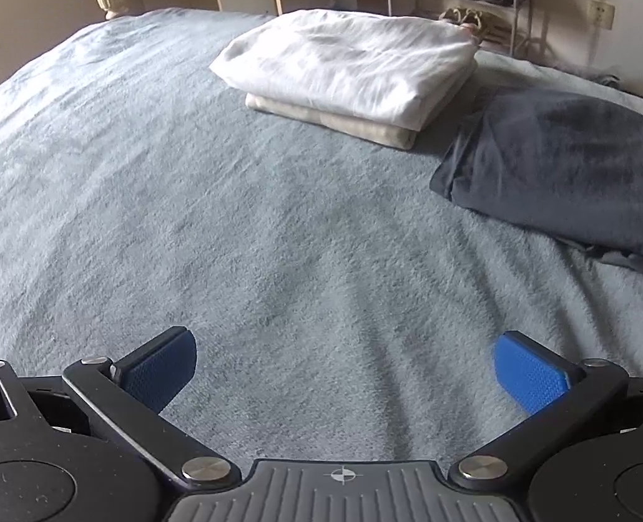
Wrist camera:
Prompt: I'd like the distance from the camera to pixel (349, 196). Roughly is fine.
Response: ~45 cm

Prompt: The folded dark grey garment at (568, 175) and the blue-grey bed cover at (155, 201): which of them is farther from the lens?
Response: the blue-grey bed cover

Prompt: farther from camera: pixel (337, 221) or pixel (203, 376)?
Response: pixel (337, 221)

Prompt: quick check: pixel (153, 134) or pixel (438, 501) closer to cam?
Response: pixel (438, 501)

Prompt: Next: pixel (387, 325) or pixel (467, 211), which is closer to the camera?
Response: pixel (387, 325)

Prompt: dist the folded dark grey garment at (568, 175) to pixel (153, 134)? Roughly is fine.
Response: ~51 cm

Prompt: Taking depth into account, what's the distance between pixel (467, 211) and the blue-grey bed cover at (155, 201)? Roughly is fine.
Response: ~33 cm

